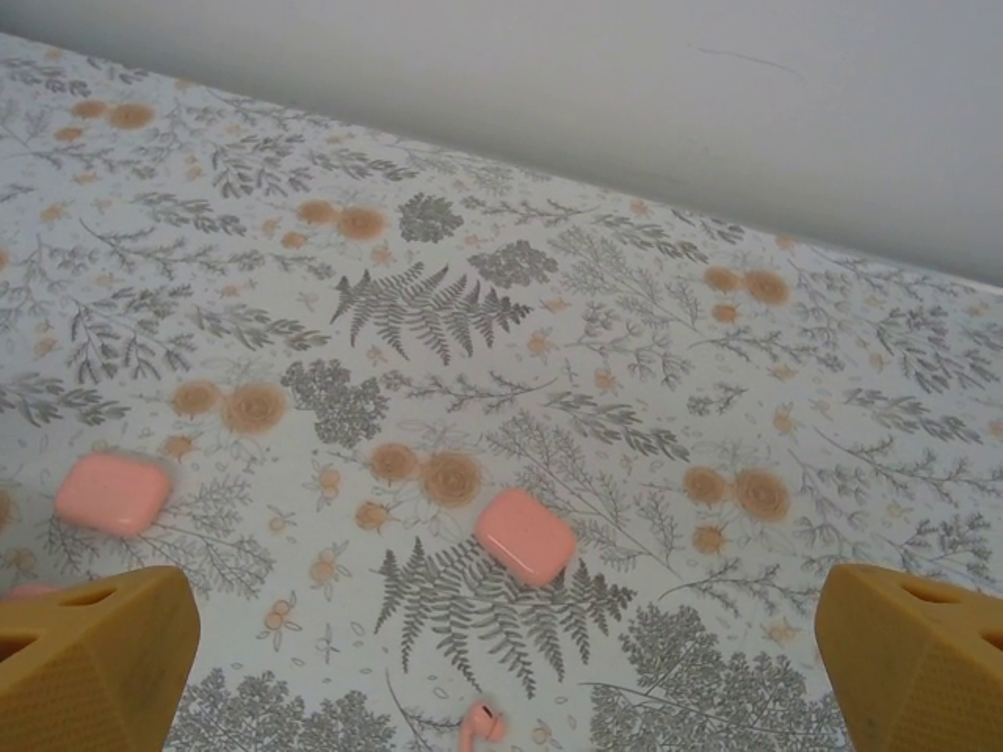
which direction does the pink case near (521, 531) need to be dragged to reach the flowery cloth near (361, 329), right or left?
left
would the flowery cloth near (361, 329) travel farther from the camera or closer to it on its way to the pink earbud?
closer
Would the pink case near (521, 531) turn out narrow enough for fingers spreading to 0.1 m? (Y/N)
Y
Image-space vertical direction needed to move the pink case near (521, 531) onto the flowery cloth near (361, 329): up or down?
up
